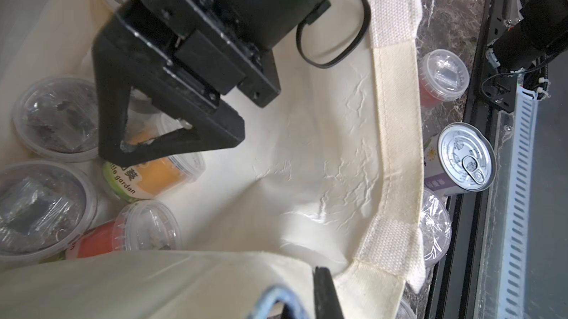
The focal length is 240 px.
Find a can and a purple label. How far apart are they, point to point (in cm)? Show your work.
Can: at (458, 151), depth ≈ 27.0 cm
Purple label: at (439, 182), depth ≈ 27.0 cm
Offset across the image ≈ 3.8 cm
Depth offset = 27.0 − 27.0 = 0.0 cm
Total distance = √(offset across the image² + depth offset²) = √(3.8² + 0.0²) = 3.8 cm
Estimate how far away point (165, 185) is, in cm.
22.4
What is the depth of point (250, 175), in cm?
26.5
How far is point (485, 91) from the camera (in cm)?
40.4
